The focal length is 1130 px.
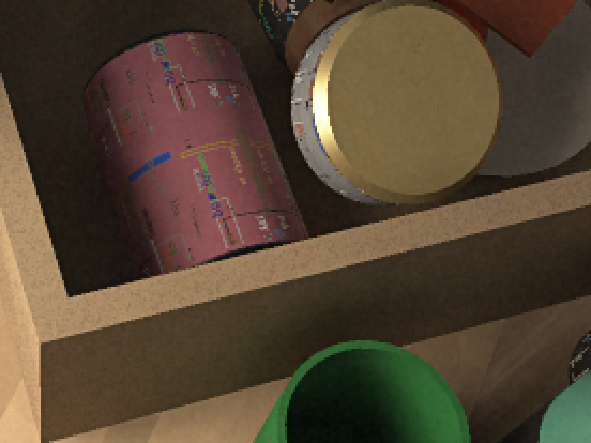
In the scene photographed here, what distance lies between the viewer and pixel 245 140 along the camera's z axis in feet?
1.54

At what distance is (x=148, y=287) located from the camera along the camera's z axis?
38.3 cm

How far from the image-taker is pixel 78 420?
1.499 ft

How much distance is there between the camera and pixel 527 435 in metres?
0.43

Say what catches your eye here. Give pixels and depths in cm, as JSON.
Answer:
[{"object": "can", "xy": [397, 103], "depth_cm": 47.3}]

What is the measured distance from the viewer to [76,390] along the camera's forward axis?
0.42 meters

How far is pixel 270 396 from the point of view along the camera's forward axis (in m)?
0.50

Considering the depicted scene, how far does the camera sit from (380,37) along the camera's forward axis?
47.0cm

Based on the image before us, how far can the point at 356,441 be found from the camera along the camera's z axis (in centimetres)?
49.4
